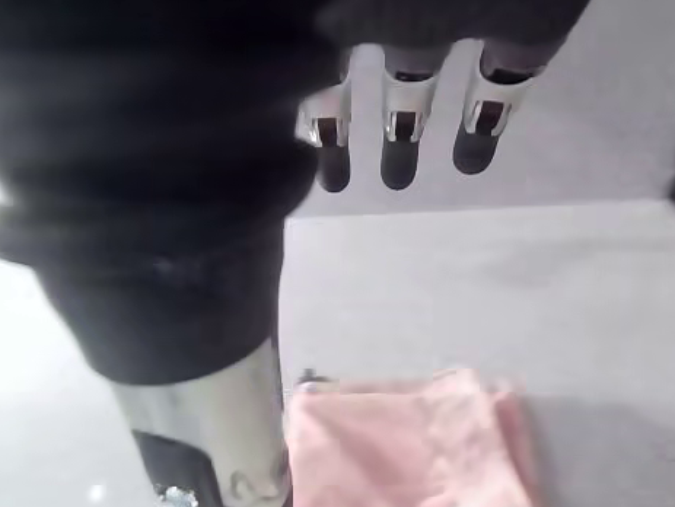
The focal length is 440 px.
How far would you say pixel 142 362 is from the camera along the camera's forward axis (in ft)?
0.203

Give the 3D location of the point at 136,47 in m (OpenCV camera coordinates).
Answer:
(-0.018, -0.018, 0.040)

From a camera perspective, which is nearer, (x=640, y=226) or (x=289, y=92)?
(x=289, y=92)

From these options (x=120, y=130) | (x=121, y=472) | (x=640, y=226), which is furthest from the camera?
(x=640, y=226)

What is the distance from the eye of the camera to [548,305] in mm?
820

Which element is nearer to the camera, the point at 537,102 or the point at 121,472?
the point at 121,472

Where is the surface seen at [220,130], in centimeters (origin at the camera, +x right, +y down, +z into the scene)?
(-1.3, -1.3, 4.8)

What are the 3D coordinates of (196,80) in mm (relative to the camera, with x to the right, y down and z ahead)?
(-14, -17, 45)

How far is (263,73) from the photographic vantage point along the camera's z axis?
0.148ft

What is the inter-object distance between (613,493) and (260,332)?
2.131 ft

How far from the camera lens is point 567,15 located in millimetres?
77

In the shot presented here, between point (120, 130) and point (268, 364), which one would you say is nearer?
point (120, 130)

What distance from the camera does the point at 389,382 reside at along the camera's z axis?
73.4 centimetres

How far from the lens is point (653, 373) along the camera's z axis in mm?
664

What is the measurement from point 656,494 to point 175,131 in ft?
2.289

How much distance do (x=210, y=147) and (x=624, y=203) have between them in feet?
4.007

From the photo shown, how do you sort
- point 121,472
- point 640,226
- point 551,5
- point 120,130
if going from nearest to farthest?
point 120,130 < point 551,5 < point 121,472 < point 640,226

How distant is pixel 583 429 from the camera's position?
60.8cm

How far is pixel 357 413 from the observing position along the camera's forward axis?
65.3 centimetres

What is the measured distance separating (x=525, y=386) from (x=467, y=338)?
134 mm

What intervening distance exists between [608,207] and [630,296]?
1.076 feet

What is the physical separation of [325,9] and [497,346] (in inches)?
31.00

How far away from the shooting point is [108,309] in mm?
59
